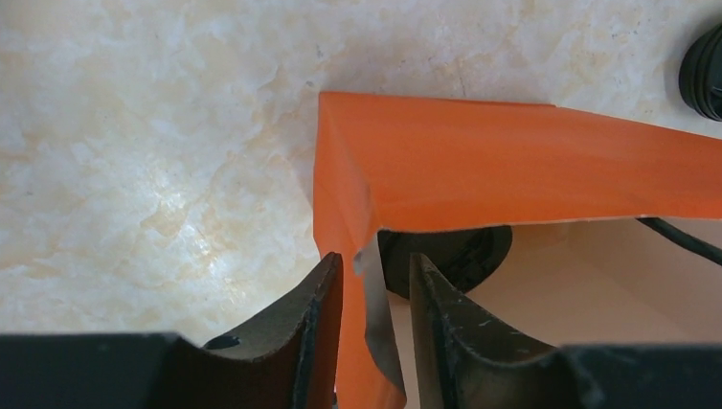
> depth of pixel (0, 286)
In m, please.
0.354 m.
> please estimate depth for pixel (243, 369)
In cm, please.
4.2 cm.
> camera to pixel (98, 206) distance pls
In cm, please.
34.3 cm.
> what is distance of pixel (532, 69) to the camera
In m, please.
0.353 m.
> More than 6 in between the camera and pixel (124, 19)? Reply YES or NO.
YES.
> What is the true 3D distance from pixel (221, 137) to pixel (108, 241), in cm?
13.3 cm.
